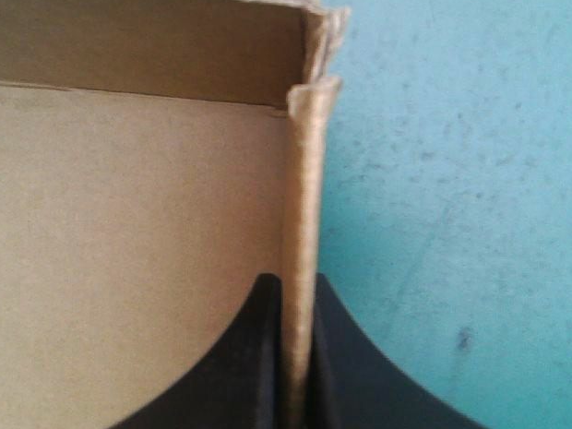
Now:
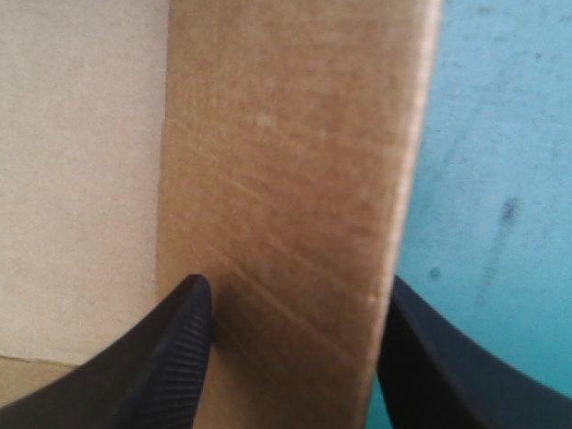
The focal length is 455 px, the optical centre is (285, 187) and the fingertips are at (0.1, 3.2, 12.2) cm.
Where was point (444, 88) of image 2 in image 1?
[393, 225]
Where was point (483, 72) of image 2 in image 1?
[429, 210]
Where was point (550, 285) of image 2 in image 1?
[508, 413]
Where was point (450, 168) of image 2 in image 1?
[405, 299]
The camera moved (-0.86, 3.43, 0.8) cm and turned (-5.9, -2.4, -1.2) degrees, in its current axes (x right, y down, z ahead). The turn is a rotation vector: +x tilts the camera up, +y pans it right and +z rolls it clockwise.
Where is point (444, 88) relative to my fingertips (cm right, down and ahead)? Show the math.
In image 1: (393, 225)
Lens distortion: small
Without the rotation = (393, 225) rotated by (5.9, 2.4, 1.2) degrees = (413, 181)
Parallax in y = 181 - 88 = 93 px
Pixels from centre = 181 - 187 = -6 px
Depth = (focal length × move down - pixels from centre × move ahead) / parallax = (455 × 3.43 - (-6) × 0.8) / 93 = (1560.65 - (-4.8)) / 93 = 1565.45 / 93 = 16.8 cm
Right of the camera = (x - centre x) × depth / focal length = (444 - 285) × 16.8 / 455 = 5.9 cm
Down from the camera = (y - centre y) × depth / focal length = (88 - 187) × 16.8 / 455 = -3.7 cm
From the fingertips = (right, down, depth) - fingertips = (5.9, -3.7, 16.8) - (0.1, 3.2, 12.2) = (5.8, -6.9, 4.6) cm
Between the fingers? no
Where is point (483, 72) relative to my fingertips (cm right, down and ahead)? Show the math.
In image 1: (429, 210)
Lens distortion: small
Without the rotation = (429, 210) rotated by (5.9, 2.4, 1.2) degrees = (450, 166)
Parallax in y = 166 - 72 = 94 px
Pixels from centre = 166 - 187 = -21 px
Depth = (focal length × move down - pixels from centre × move ahead) / parallax = (455 × 3.43 - (-21) × 0.8) / 94 = (1560.65 - (-16.8)) / 94 = 1577.45 / 94 = 16.8 cm
Right of the camera = (x - centre x) × depth / focal length = (483 - 285) × 16.8 / 455 = 7.3 cm
Down from the camera = (y - centre y) × depth / focal length = (72 - 187) × 16.8 / 455 = -4.2 cm
From the fingertips = (right, down, depth) - fingertips = (7.3, -4.2, 16.8) - (0.1, 3.2, 12.2) = (7.2, -7.4, 4.6) cm
Between the fingers? no
